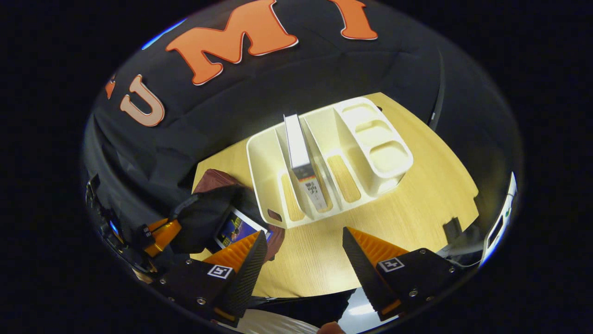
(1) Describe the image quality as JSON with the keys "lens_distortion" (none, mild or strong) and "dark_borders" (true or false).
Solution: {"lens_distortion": "strong", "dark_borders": true}
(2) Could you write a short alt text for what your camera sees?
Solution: A fisheye view of a cream divided organizer on a light wooden table, with gripper fingers in front and large orange letters on dark fabric behind.
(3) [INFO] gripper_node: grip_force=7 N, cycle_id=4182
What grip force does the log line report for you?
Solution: 7 N
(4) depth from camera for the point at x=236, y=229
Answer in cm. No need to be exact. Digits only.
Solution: 38
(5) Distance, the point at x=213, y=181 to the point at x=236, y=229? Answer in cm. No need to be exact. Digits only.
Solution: 23
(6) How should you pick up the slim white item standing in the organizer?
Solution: Grip it gently by its upper part and lift it straight up so it clears the compartment walls.
